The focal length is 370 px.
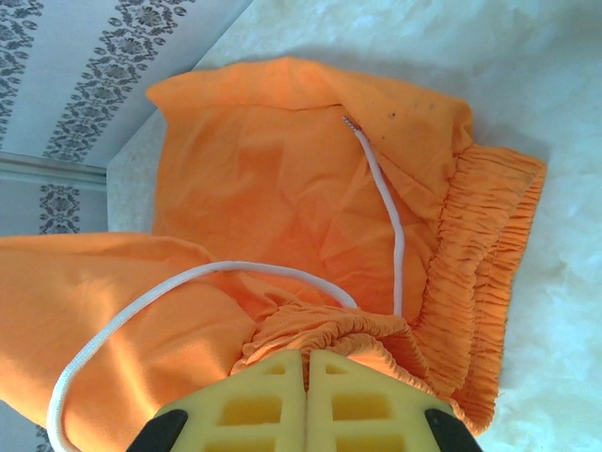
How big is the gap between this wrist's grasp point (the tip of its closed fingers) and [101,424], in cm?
9.4

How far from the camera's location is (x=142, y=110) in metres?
0.62

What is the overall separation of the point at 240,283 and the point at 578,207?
0.18 metres

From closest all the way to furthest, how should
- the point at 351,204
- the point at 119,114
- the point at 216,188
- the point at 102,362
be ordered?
the point at 102,362
the point at 351,204
the point at 216,188
the point at 119,114

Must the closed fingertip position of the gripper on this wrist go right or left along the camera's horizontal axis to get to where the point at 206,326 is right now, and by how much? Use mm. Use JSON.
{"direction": "left", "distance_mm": 38}

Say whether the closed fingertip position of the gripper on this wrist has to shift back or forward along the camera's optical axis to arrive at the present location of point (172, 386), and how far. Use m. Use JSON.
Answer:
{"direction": "forward", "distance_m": 0.045}

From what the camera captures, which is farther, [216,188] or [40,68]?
[40,68]

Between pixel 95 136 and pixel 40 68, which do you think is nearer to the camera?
pixel 40 68

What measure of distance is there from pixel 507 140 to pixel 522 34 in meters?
0.06

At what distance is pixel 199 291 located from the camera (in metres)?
0.16

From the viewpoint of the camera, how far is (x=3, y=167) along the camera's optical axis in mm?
689

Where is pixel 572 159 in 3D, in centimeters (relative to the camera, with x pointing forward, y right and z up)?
(19.4, 14.4, 3.7)

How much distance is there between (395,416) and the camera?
0.06 metres

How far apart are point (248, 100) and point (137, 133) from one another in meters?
0.34

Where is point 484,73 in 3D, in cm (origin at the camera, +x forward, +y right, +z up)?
(22.8, 11.4, 9.7)

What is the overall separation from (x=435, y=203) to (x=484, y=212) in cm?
3.0

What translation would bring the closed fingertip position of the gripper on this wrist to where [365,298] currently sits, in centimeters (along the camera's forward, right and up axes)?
(15.4, 4.2, -1.1)

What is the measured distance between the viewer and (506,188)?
196 mm

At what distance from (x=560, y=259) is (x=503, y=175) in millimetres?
54

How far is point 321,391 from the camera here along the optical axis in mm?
70

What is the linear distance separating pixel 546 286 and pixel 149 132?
0.59 meters

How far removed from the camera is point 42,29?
446 millimetres

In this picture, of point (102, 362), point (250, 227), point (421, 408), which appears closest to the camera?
point (421, 408)

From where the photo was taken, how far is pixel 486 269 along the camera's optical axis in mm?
211

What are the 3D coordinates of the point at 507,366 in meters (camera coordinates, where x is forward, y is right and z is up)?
(0.211, 0.119, -0.079)

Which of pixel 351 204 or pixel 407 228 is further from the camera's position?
pixel 351 204

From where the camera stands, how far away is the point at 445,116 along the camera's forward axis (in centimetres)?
22.0
